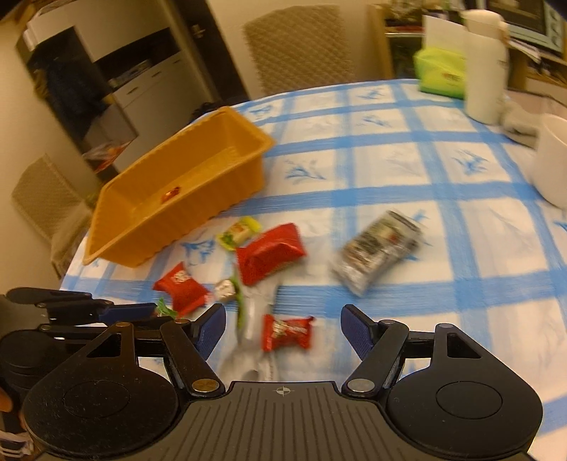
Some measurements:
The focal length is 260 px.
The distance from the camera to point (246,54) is 44 in.
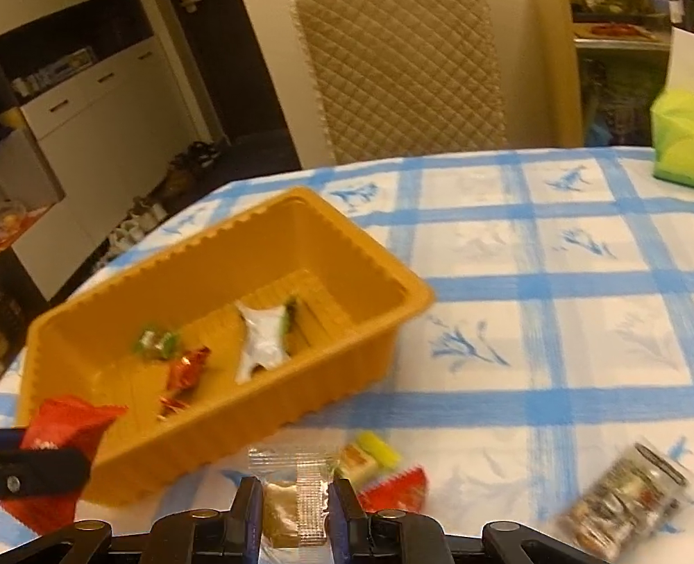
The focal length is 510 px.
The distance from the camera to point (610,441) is 10 in.
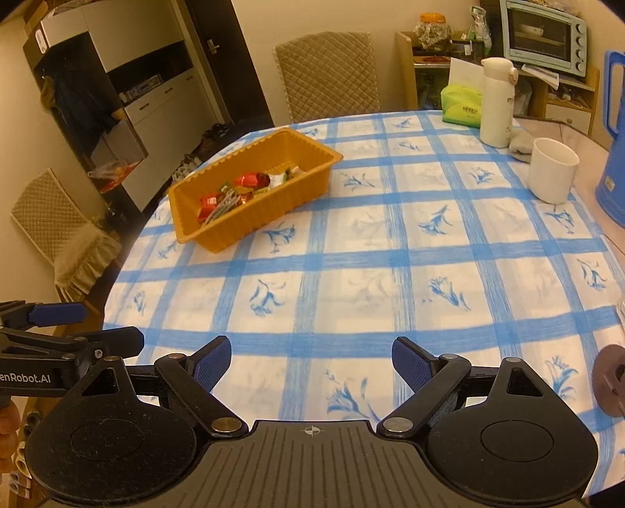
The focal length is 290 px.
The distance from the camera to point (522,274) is 11 in.
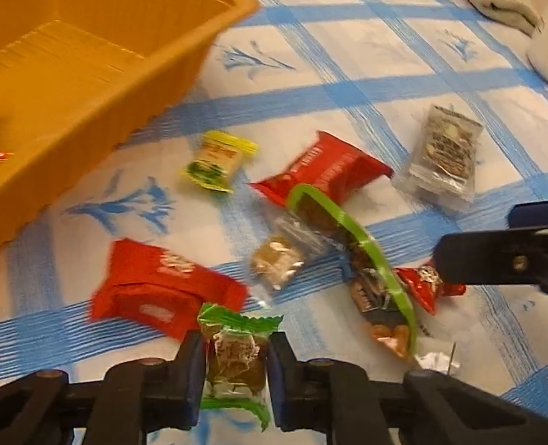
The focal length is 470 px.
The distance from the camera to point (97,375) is 7 in.
